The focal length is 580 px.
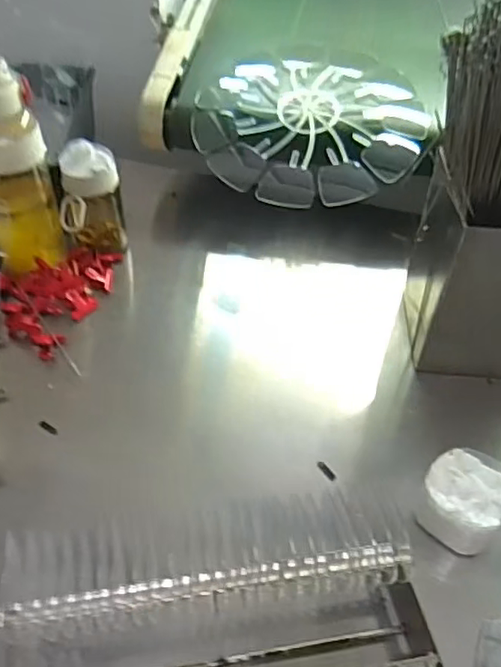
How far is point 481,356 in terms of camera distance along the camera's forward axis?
649 millimetres

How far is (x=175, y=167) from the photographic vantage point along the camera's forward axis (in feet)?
3.378

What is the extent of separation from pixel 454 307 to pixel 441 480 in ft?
0.607

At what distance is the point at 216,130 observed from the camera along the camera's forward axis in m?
0.958

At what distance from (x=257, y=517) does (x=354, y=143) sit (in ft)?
1.670

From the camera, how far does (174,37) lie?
913mm

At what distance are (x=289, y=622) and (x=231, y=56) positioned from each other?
0.928 metres

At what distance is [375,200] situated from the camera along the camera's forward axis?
2.453 ft

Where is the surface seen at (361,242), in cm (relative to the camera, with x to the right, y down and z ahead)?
(18.7, -15.4, 99.3)

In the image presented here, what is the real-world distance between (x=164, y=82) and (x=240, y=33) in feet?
0.855

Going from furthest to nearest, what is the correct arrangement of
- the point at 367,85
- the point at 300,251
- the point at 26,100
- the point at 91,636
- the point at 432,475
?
the point at 300,251
the point at 367,85
the point at 26,100
the point at 432,475
the point at 91,636

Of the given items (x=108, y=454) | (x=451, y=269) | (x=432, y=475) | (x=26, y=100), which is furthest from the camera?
(x=108, y=454)

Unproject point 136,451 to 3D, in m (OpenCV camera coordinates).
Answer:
(-0.204, 0.211, 1.036)

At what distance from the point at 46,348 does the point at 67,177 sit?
22.0 centimetres

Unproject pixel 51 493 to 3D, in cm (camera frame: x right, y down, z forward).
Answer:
(-28.7, 23.1, 83.0)

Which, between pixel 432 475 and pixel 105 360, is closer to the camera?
pixel 432 475

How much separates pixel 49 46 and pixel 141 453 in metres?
0.691

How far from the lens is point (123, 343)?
0.975m

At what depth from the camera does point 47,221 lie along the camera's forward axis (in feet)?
2.499

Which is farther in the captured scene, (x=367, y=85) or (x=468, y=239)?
(x=367, y=85)

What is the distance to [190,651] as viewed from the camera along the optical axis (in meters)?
0.482

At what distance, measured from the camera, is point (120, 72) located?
1.016m

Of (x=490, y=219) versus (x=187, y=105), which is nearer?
(x=490, y=219)
